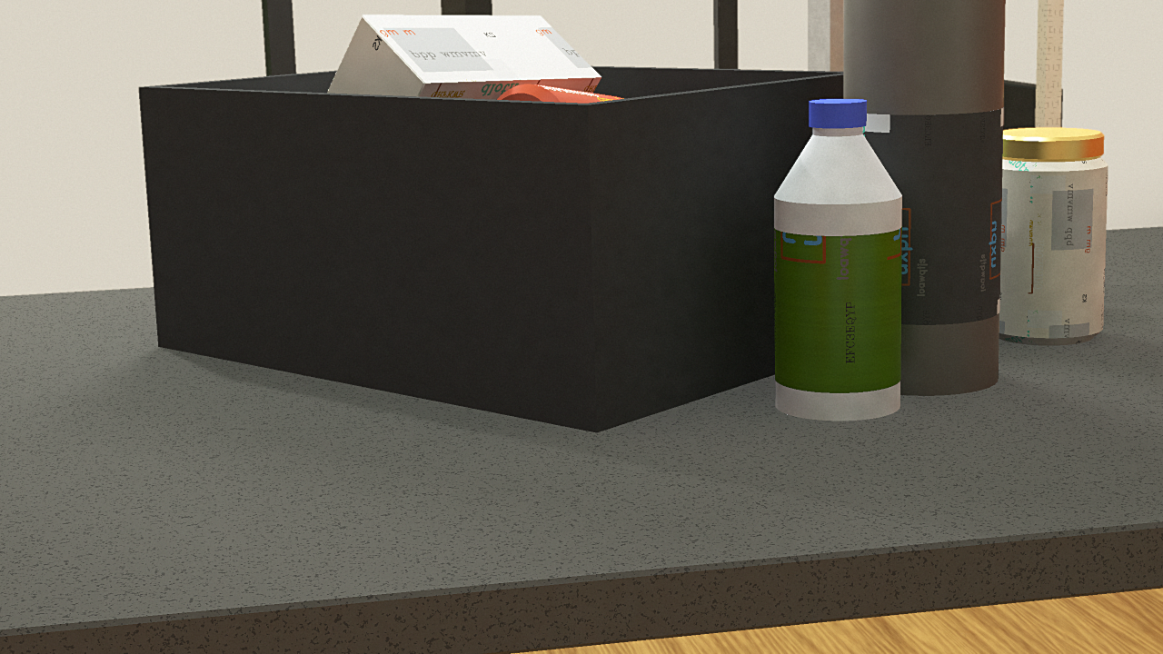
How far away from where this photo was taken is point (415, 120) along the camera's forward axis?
98.1 centimetres

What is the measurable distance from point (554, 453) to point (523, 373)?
7.7 centimetres

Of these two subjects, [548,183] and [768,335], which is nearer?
[548,183]

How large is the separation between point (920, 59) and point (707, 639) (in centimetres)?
177.7

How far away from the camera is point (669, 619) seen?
724mm

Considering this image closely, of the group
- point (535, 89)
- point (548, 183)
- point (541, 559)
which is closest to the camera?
point (541, 559)

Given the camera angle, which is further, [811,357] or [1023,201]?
[1023,201]

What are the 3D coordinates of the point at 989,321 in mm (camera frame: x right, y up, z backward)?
(227, 3, -995)

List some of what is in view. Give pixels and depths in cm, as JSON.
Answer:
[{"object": "jar", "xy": [1052, 235], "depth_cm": 108.6}]

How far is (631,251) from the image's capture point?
936mm

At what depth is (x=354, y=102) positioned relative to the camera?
101.1 cm

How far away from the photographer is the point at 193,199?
3.689 feet

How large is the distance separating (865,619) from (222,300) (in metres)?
1.754

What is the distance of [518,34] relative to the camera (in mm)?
1150

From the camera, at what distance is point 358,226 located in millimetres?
1026

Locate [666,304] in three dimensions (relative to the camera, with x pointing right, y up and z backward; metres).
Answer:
(0.046, 0.012, -0.963)

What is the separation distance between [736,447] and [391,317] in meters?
0.234

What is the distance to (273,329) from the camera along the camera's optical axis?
109.4 centimetres
